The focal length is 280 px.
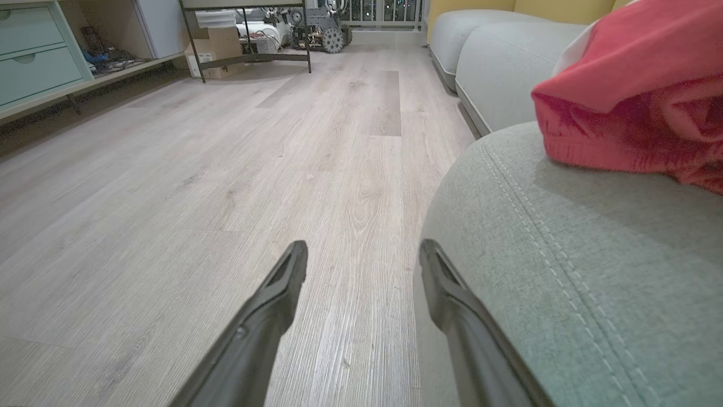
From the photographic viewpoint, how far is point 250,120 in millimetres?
1299

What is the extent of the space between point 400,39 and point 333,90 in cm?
199.9

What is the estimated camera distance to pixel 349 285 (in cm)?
55.2

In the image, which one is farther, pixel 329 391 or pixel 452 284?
pixel 329 391

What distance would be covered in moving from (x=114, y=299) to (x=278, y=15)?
3.215m

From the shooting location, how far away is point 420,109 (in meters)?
1.387

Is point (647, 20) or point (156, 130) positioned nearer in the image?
point (647, 20)

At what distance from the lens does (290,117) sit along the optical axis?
133.3cm

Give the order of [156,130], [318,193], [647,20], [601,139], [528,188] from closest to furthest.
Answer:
1. [647,20]
2. [601,139]
3. [528,188]
4. [318,193]
5. [156,130]

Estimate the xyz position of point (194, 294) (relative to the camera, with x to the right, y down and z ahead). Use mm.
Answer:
(-320, 174, 540)

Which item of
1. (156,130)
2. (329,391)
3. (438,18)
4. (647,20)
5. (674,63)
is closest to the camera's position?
(674,63)

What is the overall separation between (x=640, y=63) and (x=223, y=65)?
2.347 metres

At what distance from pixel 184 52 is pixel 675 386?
98.23 inches

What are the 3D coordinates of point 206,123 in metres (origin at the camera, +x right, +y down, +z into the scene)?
(-0.707, -0.369, 1.286)

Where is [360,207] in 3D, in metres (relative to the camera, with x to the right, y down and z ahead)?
(-0.003, 0.009, 0.756)

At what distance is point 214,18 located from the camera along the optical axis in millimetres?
1926

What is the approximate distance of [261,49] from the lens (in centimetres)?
246.9

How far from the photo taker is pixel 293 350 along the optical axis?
0.453 m

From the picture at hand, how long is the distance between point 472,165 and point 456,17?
1.819 meters

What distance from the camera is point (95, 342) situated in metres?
0.463

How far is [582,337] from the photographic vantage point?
12.3 centimetres

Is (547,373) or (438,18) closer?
(547,373)

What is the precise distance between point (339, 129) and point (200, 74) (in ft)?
4.266
